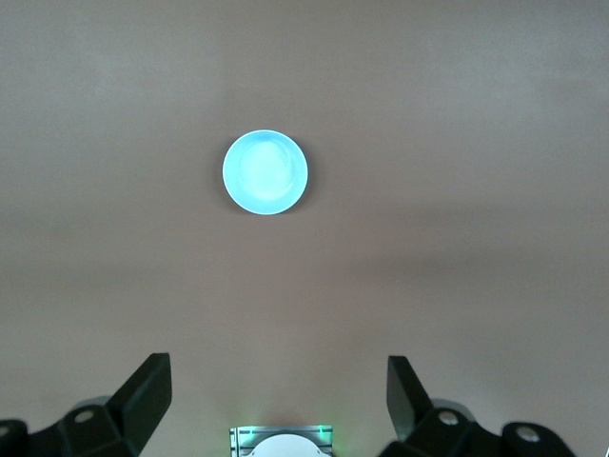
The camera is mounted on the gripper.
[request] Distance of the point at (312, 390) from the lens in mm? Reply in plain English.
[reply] Roughly 678 millimetres.
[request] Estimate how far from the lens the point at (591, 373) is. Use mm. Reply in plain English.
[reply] Estimated at 695 millimetres.
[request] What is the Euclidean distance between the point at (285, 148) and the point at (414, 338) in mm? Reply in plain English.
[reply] It comes to 401 millimetres.
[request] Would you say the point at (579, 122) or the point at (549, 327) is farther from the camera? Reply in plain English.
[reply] The point at (549, 327), by depth.
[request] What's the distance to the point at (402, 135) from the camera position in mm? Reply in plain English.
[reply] 557 millimetres, roughly.
